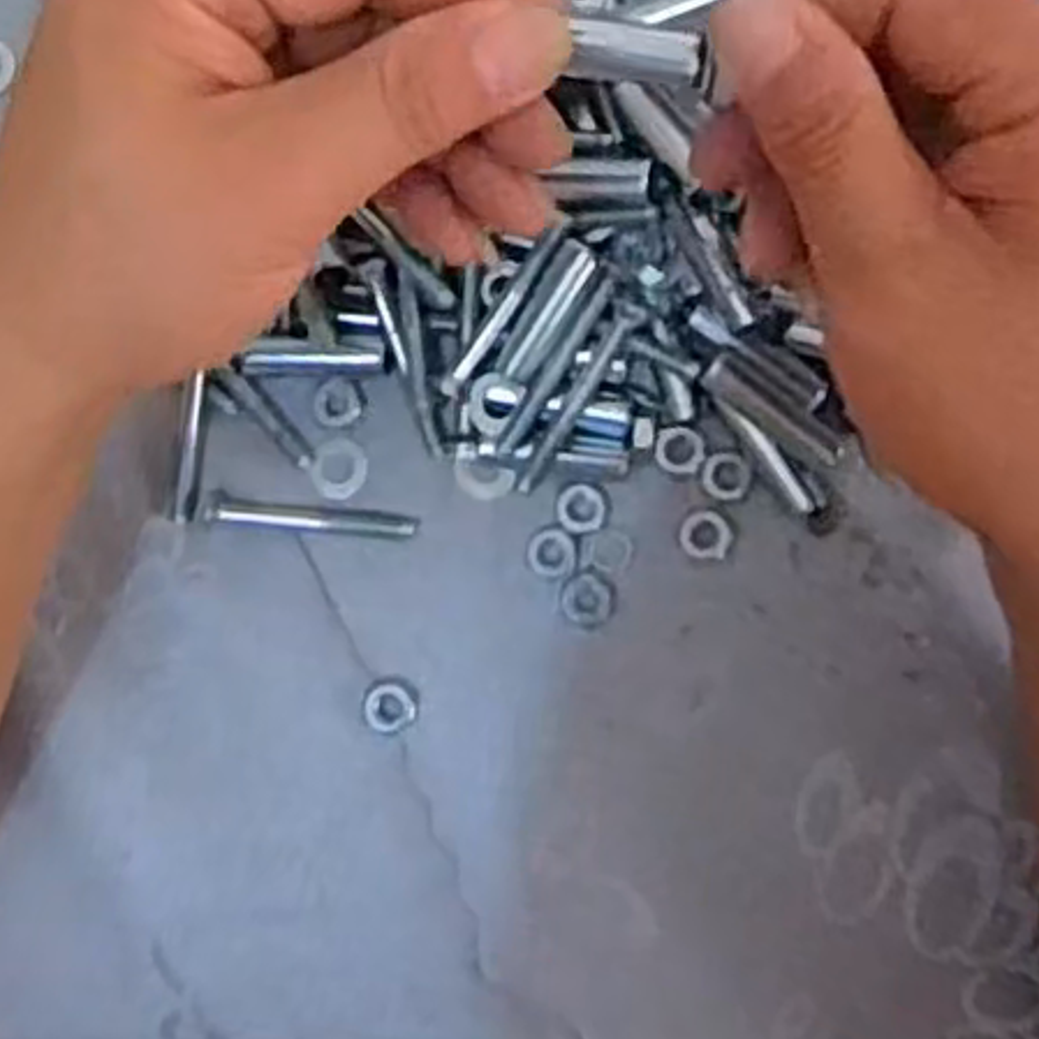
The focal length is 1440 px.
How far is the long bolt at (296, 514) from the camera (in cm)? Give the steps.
Endpoints: (201, 508), (417, 530)
Real span ≈ 5.8 cm
Span in the image = sqrt((417 - 201)^2 + (530 - 508)^2) = 217 px
Depth = focal length * real span / span in the image = 1440 * 5.8 / 217 = 38.5 cm
